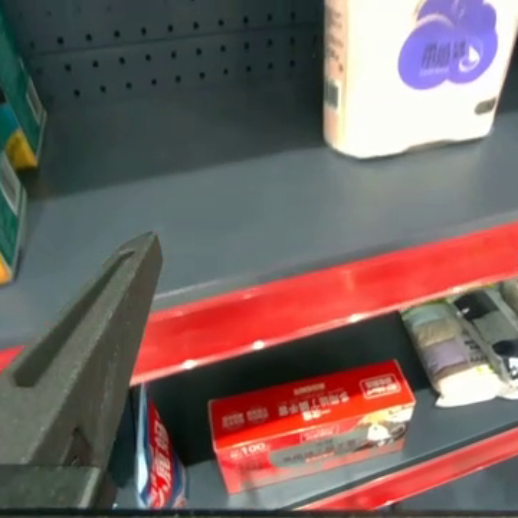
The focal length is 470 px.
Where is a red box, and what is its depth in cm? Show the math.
Position in the image: (295, 429)
Edges: (215, 448), (413, 404)
Span in the image = √((413 − 215)² + (448 − 404)²) = 203 px
Actual span ≈ 23.4 cm
Depth = focal length × actual span ÷ span in the image = 470 × 23.4 ÷ 203 = 54.2 cm
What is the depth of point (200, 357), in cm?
29.1
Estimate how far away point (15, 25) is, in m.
0.420
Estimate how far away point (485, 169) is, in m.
0.381
